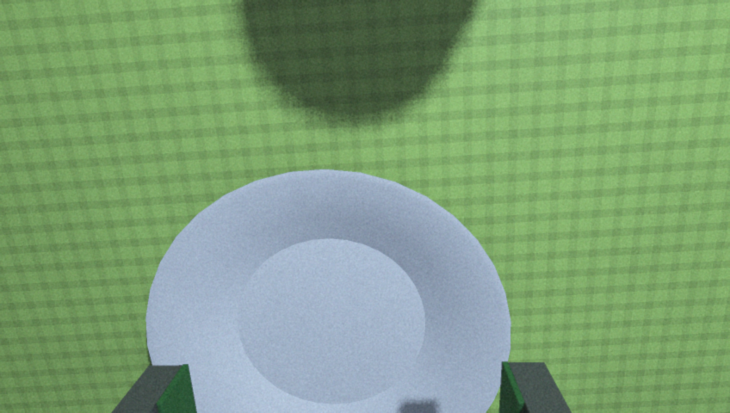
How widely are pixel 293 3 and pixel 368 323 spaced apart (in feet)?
0.43

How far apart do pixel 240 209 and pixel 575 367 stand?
6.51 inches

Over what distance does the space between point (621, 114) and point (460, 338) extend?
0.11m

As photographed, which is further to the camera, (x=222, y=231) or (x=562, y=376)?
(x=562, y=376)

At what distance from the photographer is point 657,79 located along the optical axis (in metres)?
0.17

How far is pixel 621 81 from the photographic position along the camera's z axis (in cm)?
17.0

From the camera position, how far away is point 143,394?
0.404ft

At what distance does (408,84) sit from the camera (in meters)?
0.17

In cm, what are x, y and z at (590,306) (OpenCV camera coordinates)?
(9.9, 4.4, 19.8)

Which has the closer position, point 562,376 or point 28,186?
point 28,186

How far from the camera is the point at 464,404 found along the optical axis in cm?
19.3

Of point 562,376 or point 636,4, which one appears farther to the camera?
point 562,376

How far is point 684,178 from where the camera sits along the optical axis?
0.18m

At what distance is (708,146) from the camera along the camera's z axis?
0.580ft

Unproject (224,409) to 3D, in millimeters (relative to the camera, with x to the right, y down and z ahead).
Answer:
(-62, 90, 198)

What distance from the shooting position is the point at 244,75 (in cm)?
17.0

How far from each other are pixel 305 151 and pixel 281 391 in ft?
0.37
